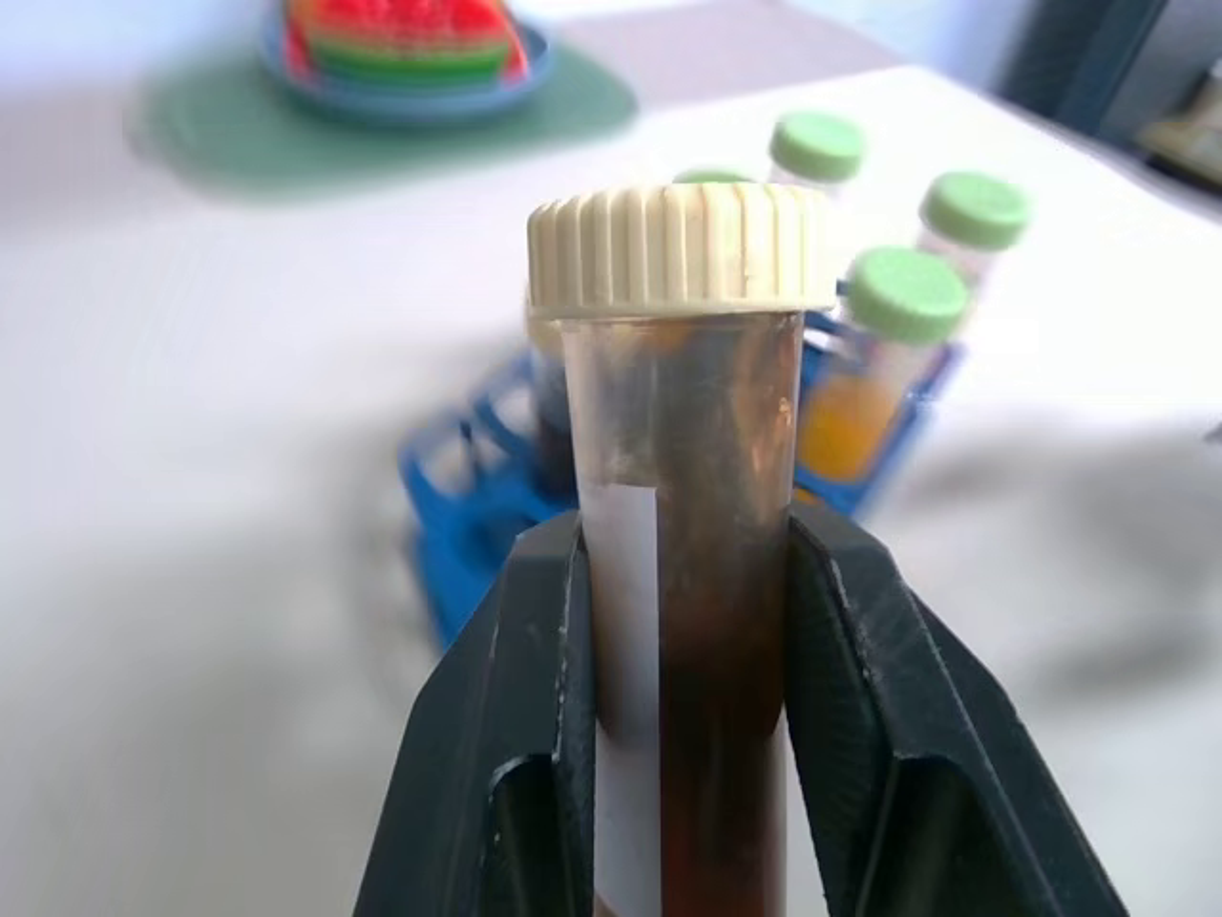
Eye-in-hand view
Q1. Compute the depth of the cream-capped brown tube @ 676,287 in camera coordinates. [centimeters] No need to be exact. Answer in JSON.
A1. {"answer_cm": 7}

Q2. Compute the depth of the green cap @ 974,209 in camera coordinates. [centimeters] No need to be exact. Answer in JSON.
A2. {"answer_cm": 25}

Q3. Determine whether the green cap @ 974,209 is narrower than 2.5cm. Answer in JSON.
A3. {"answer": false}

